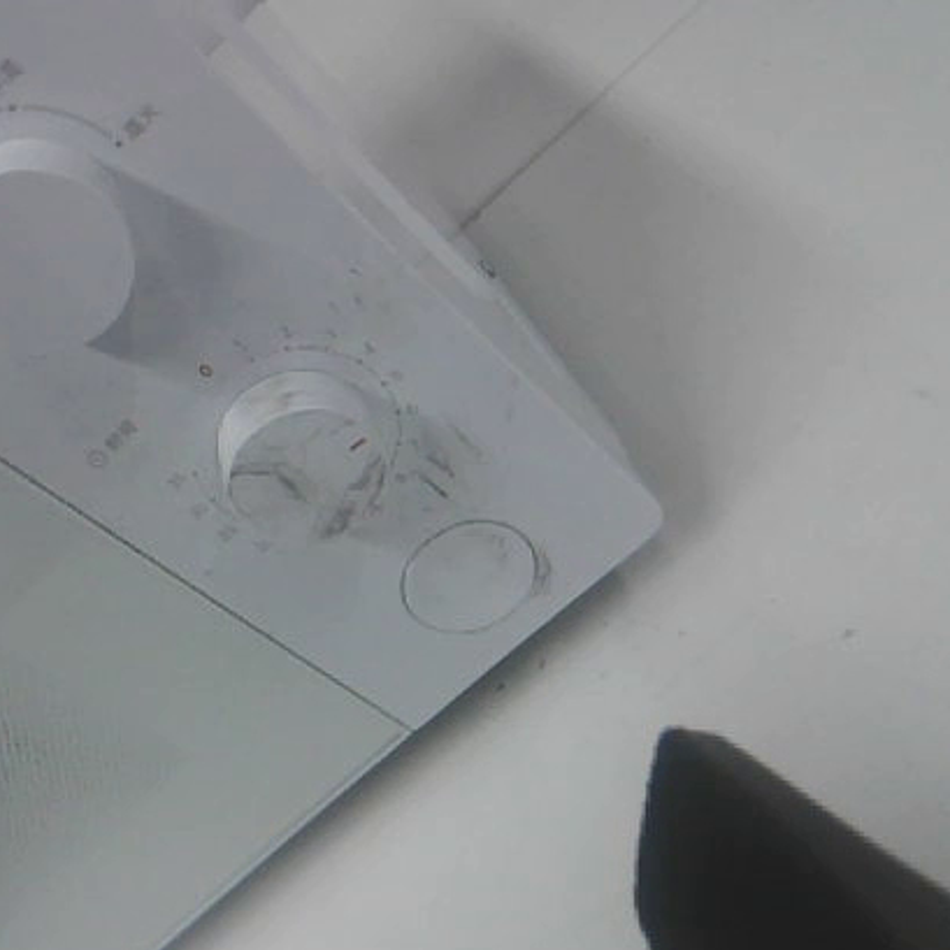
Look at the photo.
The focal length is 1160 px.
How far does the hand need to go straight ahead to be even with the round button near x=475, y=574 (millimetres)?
169 mm
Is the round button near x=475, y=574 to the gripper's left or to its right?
Right
